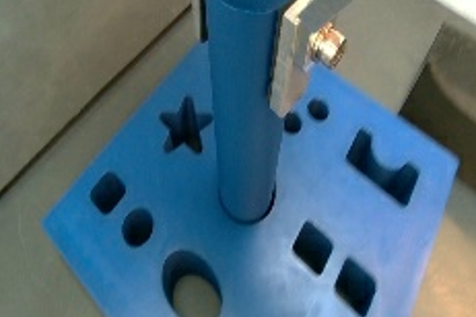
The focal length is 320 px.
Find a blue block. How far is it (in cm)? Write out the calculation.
Pixel: (328, 280)
Edge pixels: (83, 175), (419, 281)
Apparent size = sqrt((419 - 83)**2 + (281 - 175)**2) = 352 px
True size ~ 24.9 cm
Distance = focal length * true size / apparent size = 320 * 24.9 / 352 = 22.6 cm
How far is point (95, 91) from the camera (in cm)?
34.2
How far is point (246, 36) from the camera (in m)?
0.118
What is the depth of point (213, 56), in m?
0.137
